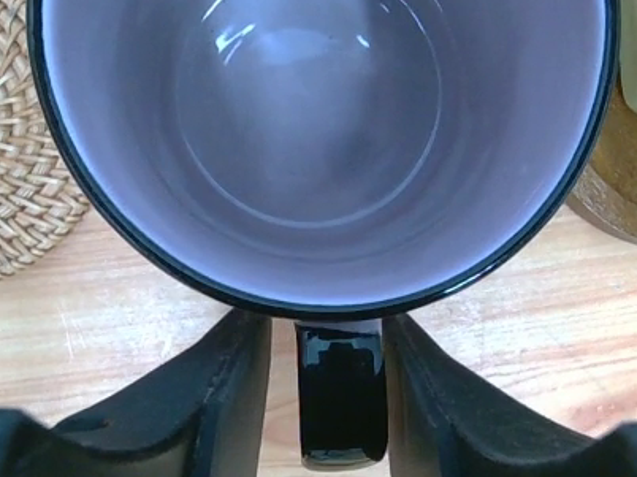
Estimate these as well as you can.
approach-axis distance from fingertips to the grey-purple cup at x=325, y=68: 4.9 cm.
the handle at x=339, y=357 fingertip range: 2.9 cm.
